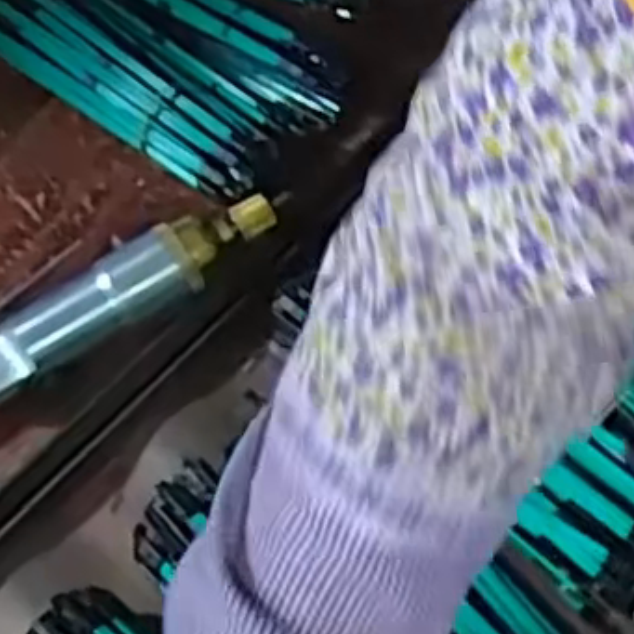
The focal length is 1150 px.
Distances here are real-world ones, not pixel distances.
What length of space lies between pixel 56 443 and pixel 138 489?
0.049m

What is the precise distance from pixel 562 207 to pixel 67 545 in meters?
0.357

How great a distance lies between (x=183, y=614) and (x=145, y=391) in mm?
219

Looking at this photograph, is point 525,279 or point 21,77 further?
point 21,77

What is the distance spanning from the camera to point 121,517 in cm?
57.0

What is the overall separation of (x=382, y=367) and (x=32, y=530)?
0.297 meters

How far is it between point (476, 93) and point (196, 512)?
0.280 m

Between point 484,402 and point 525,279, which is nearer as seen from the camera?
point 525,279

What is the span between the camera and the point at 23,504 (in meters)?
0.574

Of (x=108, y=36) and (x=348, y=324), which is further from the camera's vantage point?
(x=108, y=36)

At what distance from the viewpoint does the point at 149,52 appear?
69.7 centimetres

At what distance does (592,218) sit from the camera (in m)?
0.284

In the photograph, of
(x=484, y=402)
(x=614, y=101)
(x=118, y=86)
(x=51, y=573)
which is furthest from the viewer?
(x=118, y=86)

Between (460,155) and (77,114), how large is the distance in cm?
44.2

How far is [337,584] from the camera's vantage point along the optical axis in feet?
1.170

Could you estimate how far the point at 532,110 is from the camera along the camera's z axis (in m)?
0.284

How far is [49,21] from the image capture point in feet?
2.252

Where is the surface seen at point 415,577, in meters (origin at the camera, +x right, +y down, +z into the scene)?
(0.031, 0.081, 0.359)

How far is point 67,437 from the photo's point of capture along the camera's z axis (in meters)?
0.587

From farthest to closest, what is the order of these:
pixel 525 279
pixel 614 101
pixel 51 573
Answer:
pixel 51 573
pixel 525 279
pixel 614 101

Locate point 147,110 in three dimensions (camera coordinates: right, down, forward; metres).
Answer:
(-0.094, -0.116, 0.653)

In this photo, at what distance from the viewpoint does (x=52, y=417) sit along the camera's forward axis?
0.589m

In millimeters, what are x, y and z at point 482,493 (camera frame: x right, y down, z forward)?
(51, 54, 349)
